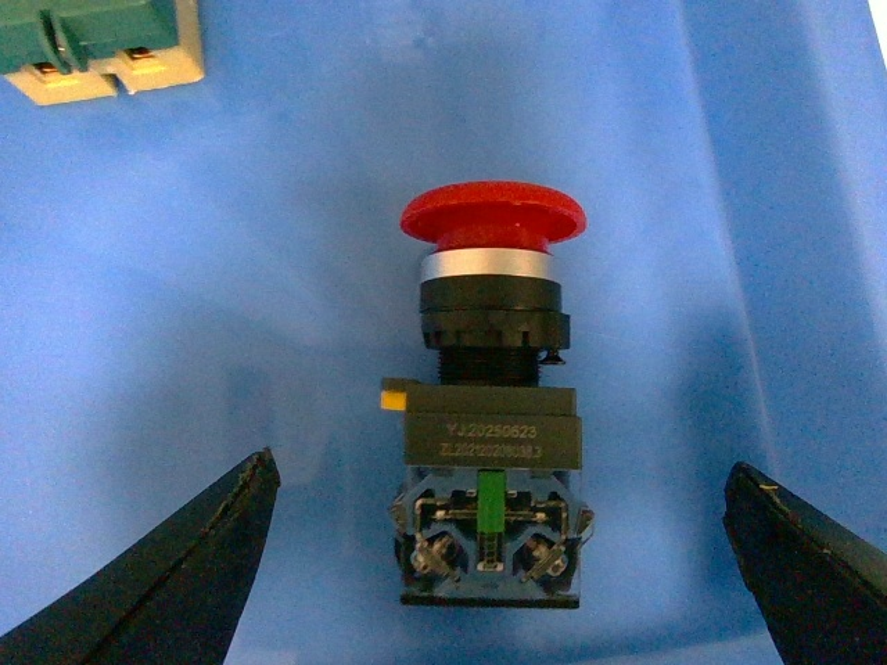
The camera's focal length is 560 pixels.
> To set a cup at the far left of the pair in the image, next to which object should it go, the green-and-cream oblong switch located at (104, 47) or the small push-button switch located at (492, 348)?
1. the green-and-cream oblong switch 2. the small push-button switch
1. the green-and-cream oblong switch
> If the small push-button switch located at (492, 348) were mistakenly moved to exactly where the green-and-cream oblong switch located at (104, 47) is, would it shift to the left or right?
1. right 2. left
2. left
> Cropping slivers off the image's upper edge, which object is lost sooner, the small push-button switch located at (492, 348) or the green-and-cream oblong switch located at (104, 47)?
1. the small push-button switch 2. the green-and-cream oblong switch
2. the green-and-cream oblong switch
